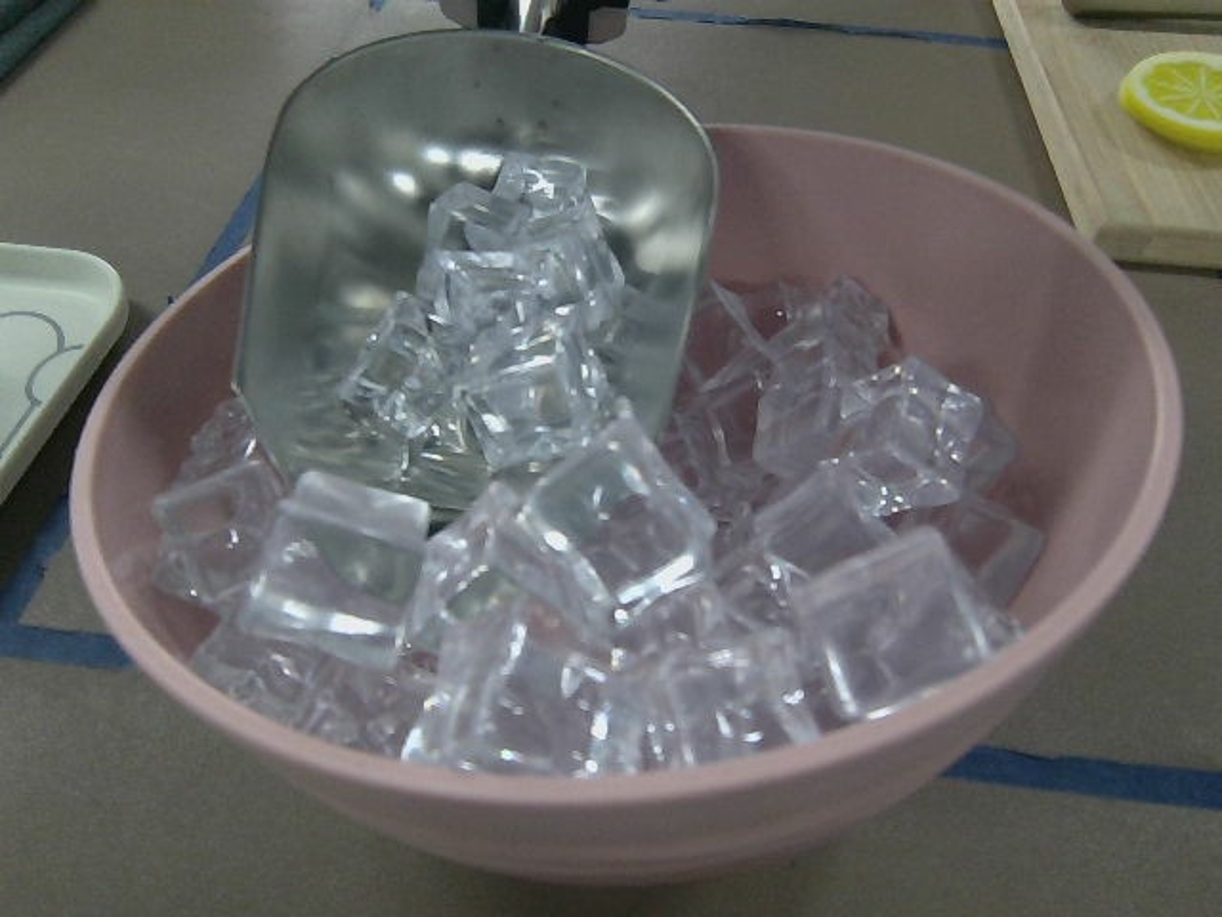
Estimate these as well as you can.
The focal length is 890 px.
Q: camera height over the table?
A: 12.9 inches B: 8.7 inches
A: B
